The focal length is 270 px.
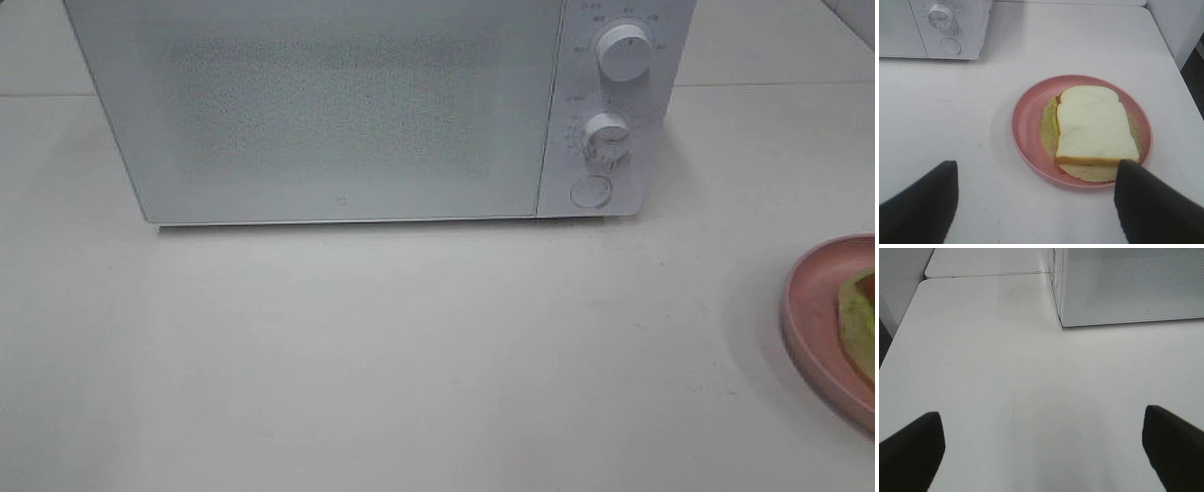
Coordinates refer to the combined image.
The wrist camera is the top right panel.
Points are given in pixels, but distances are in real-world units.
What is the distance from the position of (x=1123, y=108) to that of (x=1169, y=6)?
32.5 centimetres

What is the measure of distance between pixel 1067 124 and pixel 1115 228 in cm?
14.6

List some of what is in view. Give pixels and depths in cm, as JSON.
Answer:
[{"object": "sandwich", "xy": [1095, 125], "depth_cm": 38.9}]

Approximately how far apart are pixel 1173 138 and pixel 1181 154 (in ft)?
0.097

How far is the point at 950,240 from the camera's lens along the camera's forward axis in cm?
33.5

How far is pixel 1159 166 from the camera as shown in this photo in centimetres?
40.7

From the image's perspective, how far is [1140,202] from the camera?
3.94 inches

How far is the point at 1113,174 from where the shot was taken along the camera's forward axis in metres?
0.377

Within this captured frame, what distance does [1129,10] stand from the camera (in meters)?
0.671

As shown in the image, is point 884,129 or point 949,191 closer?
point 949,191

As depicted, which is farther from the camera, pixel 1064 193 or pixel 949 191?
pixel 1064 193

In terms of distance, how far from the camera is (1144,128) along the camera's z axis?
1.385ft

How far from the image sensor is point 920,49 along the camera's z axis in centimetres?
48.7

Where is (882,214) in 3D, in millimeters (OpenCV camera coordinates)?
(-43, 25, 76)

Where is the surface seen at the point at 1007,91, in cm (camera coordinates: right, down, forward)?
(-6.0, -5.4, 48.3)

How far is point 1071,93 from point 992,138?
0.465ft

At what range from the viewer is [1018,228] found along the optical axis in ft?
1.132

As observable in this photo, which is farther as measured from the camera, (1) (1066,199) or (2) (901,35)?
(2) (901,35)
